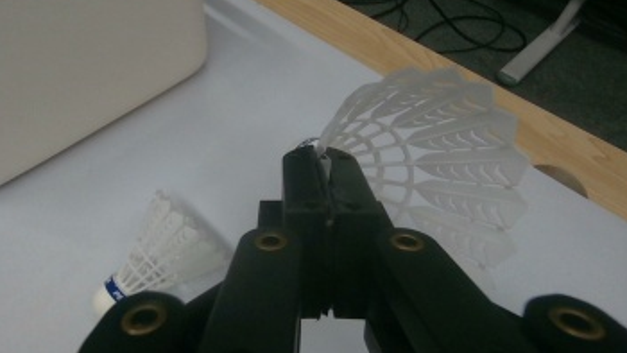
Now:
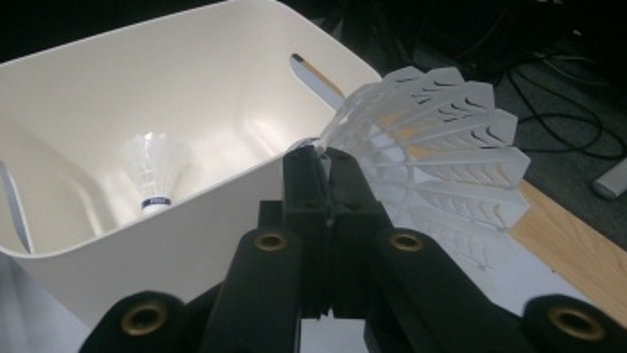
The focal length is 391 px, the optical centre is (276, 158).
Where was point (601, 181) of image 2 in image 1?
[504, 71]
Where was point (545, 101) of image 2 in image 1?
[454, 6]
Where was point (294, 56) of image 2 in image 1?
out of view
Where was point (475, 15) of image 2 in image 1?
out of view
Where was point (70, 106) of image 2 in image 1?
out of view
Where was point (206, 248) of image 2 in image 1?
[30, 73]
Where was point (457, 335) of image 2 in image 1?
on the gripper
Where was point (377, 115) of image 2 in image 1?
moved
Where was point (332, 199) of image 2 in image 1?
on the gripper
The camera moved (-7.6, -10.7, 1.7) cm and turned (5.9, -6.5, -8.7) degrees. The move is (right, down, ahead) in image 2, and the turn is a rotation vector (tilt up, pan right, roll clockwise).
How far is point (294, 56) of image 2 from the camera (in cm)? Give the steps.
Same point in image 1: out of view, so can't triangulate
Estimated depth: about 37.1 cm
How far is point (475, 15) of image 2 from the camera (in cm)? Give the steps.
Same point in image 1: out of view, so can't triangulate
Estimated depth: about 133.0 cm
